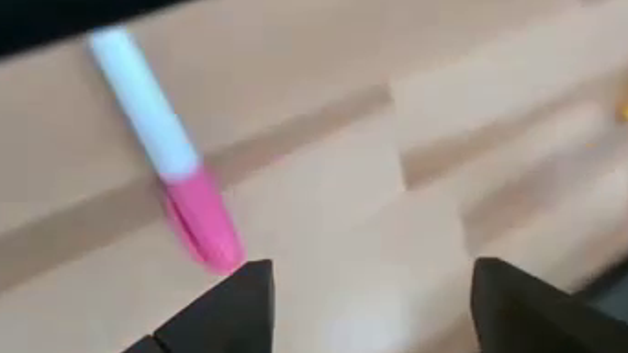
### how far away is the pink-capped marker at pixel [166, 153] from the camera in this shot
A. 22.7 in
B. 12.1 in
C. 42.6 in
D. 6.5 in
D

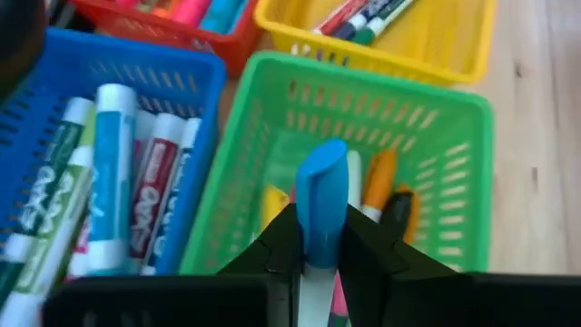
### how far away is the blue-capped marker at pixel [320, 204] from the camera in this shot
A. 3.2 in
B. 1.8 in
A

